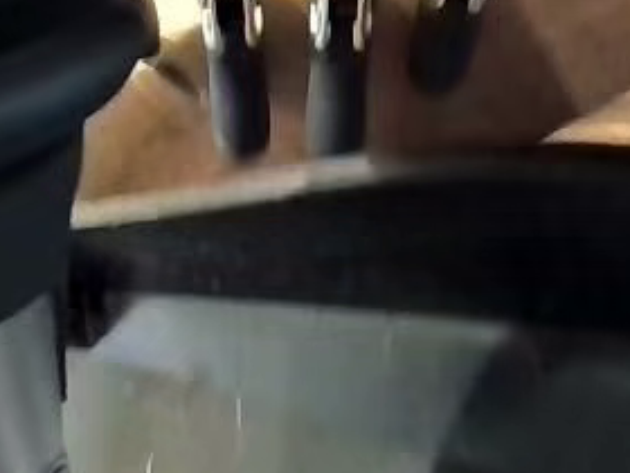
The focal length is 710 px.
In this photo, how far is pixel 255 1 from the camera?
130 millimetres

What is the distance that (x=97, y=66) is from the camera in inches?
2.21

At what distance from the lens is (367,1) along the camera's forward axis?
125 millimetres

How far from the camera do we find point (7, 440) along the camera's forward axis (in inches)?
3.07

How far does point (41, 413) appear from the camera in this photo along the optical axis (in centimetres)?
8.1

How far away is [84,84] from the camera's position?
2.20 inches
